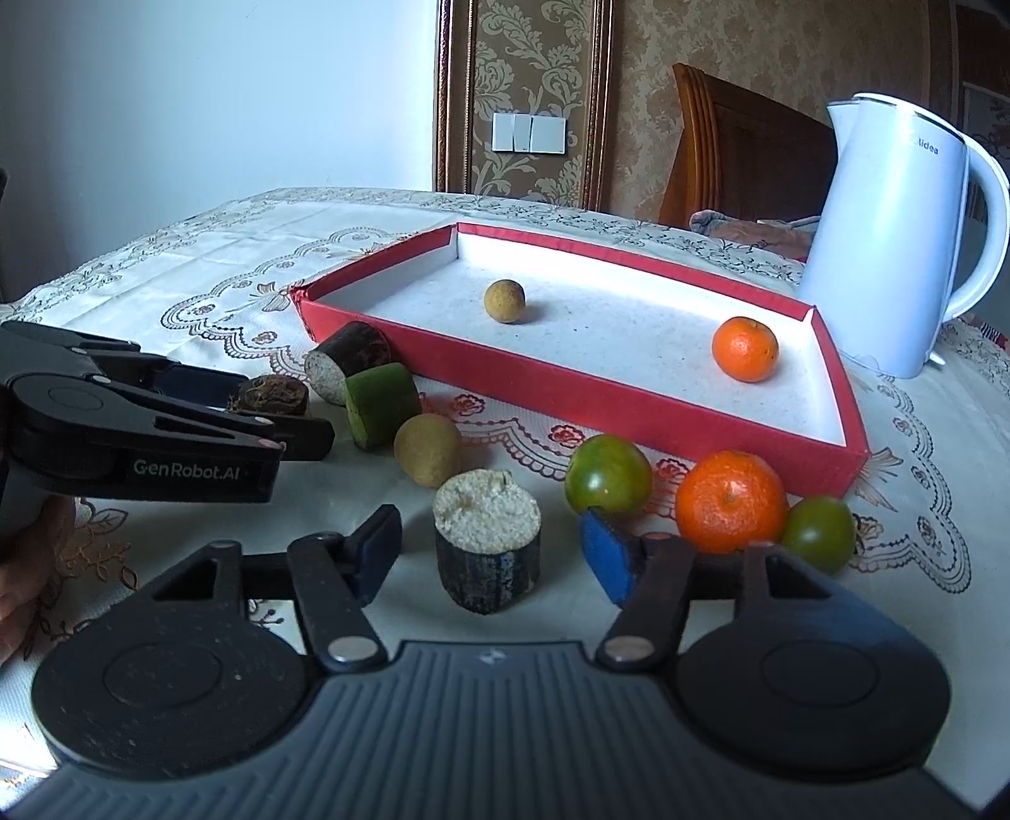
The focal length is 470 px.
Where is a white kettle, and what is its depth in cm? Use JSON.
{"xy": [882, 263], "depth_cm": 26.8}
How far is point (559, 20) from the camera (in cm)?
78.5
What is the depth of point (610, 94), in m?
0.93
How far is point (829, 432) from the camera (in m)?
0.21
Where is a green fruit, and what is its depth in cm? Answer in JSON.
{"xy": [608, 474], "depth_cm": 16.1}
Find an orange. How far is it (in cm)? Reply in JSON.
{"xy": [731, 502], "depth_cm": 14.3}
